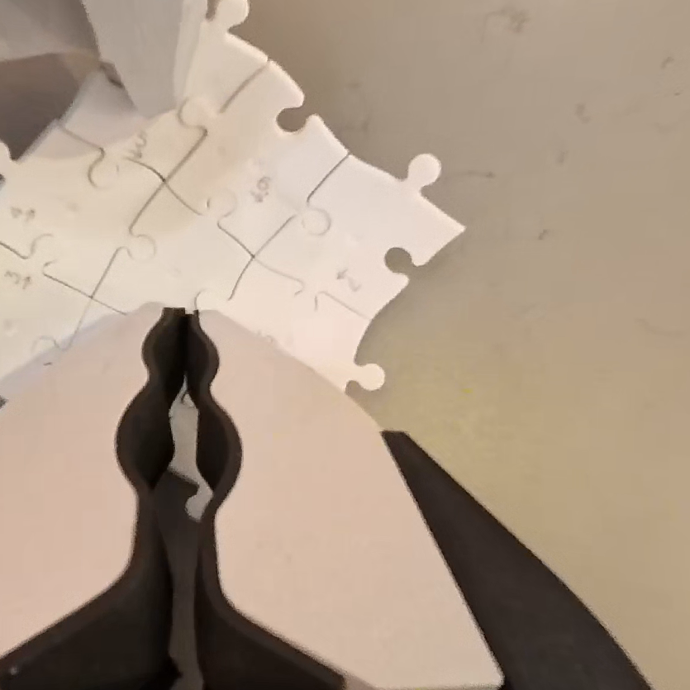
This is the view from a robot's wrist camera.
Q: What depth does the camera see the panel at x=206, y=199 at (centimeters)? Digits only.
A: 13.4
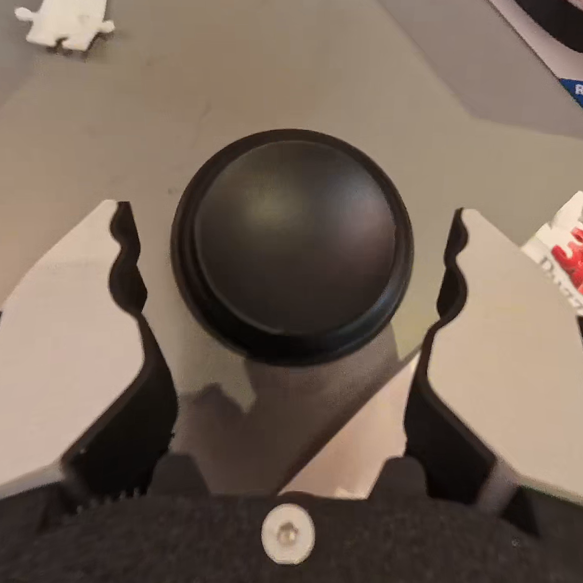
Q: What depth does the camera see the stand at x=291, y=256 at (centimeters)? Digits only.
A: 15.0
